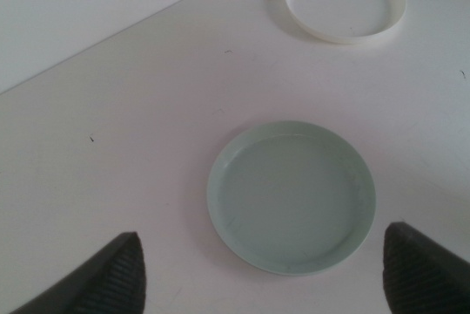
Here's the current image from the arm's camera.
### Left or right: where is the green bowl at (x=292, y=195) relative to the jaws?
Right

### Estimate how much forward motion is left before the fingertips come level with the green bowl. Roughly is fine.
32 cm

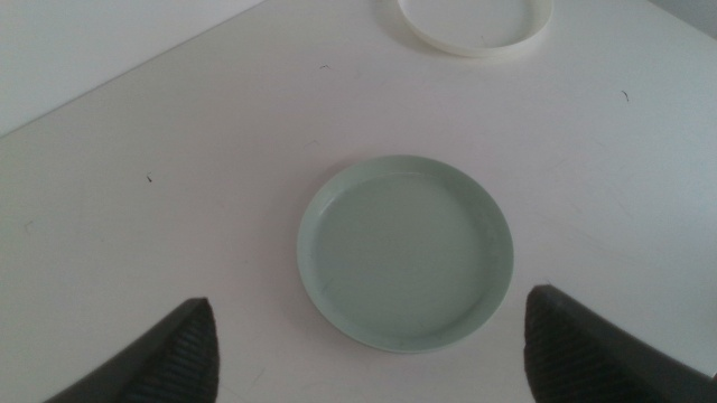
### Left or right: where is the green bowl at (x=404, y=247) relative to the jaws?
Right

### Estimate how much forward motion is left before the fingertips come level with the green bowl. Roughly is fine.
32 cm

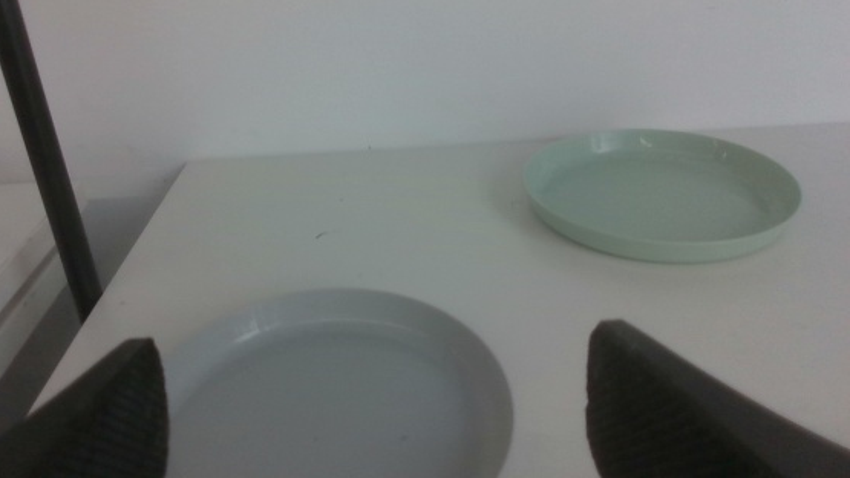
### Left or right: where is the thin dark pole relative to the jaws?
Left

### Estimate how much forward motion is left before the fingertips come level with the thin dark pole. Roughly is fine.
34 cm

